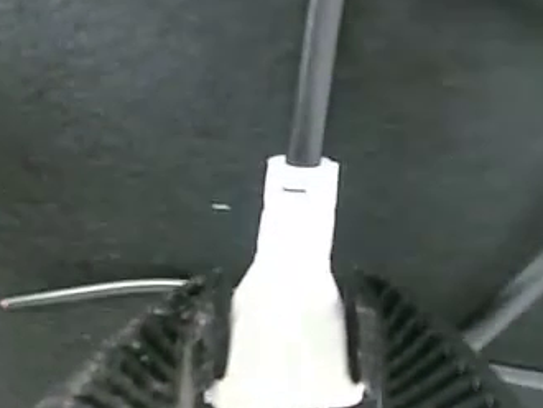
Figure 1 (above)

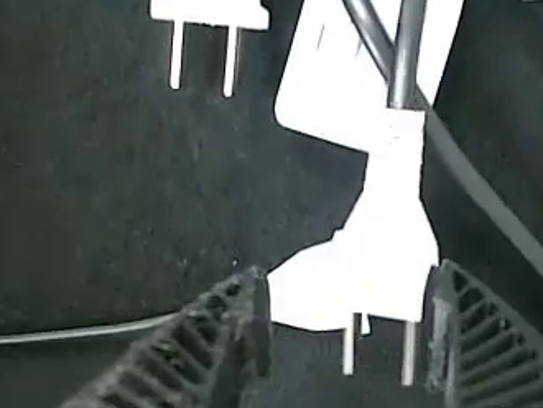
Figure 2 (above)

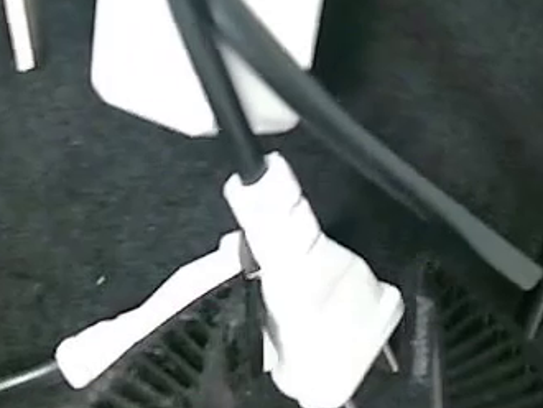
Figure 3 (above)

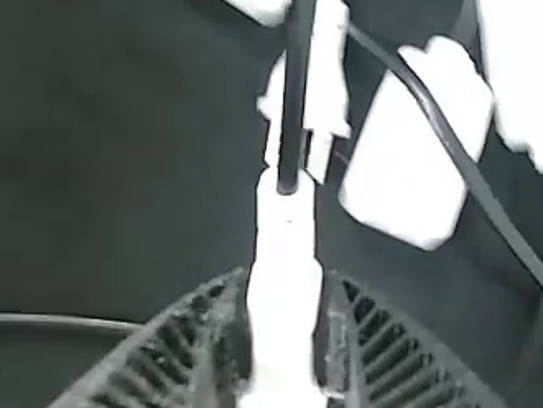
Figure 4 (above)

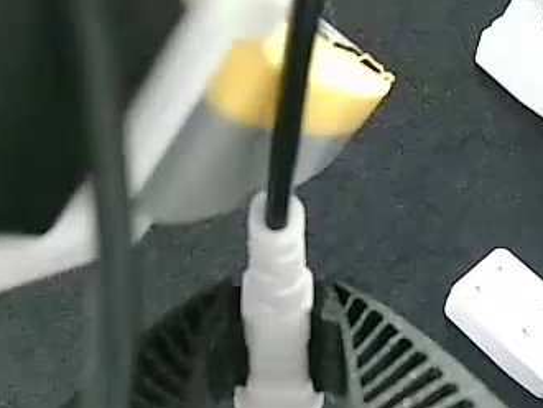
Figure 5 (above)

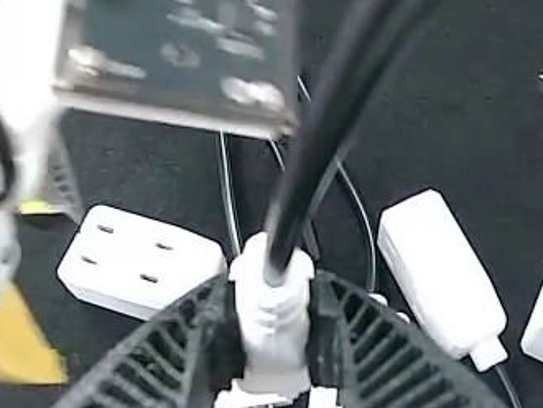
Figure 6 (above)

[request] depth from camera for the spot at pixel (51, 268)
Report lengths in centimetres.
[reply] 27.1 cm.
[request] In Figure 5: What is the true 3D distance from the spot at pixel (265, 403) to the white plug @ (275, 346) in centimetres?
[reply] 1.4 cm.
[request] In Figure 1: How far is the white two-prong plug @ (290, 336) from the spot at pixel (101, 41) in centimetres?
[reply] 6.6 cm.
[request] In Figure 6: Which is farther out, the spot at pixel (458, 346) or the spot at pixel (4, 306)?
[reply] The spot at pixel (458, 346).
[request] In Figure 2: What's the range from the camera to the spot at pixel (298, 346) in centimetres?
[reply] 18.3 cm.
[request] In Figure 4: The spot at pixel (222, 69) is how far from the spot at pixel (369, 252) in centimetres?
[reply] 7.2 cm.
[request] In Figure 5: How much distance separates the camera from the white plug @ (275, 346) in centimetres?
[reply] 12.7 cm.
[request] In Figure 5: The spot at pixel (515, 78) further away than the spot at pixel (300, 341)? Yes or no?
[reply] Yes.
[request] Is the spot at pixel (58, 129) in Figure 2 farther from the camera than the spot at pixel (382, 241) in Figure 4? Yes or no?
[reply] No.
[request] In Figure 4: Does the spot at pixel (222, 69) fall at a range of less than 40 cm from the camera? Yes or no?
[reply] Yes.
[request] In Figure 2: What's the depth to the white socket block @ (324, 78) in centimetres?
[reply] 15.6 cm.
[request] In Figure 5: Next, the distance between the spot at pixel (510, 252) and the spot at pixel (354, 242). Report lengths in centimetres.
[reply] 6.2 cm.
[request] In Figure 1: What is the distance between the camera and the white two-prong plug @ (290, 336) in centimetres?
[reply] 12.7 cm.
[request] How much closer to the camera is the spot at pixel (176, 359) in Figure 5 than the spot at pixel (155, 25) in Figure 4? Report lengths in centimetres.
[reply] 12.3 cm.
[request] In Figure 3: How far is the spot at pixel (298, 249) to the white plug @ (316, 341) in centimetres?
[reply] 1.7 cm.
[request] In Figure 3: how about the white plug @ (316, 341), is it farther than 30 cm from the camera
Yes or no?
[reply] No.
